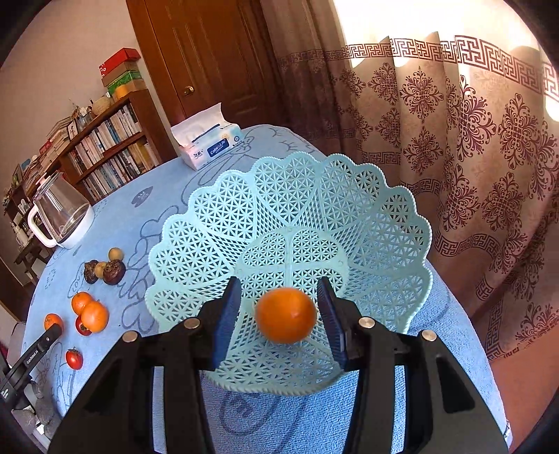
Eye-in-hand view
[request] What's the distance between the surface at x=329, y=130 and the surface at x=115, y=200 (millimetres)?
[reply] 950 mm
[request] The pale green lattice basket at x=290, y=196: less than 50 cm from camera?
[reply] Yes
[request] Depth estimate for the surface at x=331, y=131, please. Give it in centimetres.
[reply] 96.1 cm
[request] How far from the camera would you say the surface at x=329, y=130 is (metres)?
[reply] 0.956 m
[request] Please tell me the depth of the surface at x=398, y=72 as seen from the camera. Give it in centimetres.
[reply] 34.3 cm
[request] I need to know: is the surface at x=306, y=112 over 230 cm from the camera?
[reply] No
